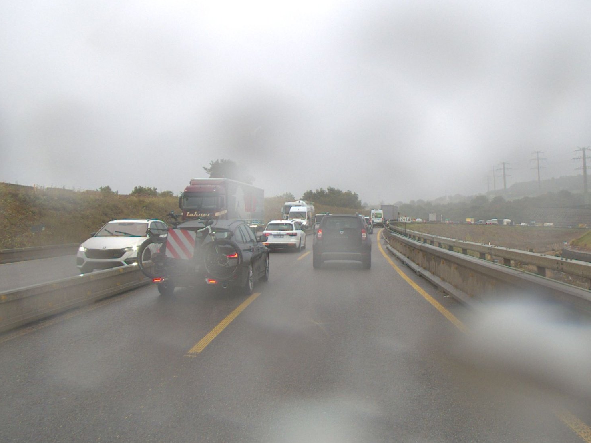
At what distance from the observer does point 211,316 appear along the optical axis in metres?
11.0

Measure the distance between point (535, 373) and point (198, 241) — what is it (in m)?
6.29

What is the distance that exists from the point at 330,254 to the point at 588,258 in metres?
11.7

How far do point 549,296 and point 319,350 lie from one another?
2.60 m

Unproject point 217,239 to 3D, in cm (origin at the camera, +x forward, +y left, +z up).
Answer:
(1118, 133, -29)

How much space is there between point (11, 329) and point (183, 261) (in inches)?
121

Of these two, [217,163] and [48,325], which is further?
[217,163]

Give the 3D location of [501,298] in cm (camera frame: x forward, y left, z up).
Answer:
(835, -270, -97)

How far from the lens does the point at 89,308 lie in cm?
1085

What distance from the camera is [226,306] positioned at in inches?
439

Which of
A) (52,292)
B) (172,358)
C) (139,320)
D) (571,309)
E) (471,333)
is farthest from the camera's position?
(139,320)

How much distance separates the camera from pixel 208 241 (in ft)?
36.6

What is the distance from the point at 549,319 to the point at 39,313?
7.15 meters

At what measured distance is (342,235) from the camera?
62.5 feet

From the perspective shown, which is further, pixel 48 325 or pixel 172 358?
pixel 48 325

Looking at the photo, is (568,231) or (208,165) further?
(208,165)

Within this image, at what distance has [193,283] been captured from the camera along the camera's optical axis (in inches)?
434

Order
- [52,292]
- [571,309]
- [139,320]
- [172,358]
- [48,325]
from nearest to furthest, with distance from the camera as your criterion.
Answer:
[571,309] < [172,358] < [48,325] < [52,292] < [139,320]

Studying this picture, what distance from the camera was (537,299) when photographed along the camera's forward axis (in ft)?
23.8

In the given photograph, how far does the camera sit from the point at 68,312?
413 inches

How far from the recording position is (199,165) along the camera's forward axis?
437 inches

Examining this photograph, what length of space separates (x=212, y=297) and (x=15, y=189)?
3483 cm

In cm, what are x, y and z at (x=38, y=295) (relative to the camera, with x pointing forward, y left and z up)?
(957, 369, -101)
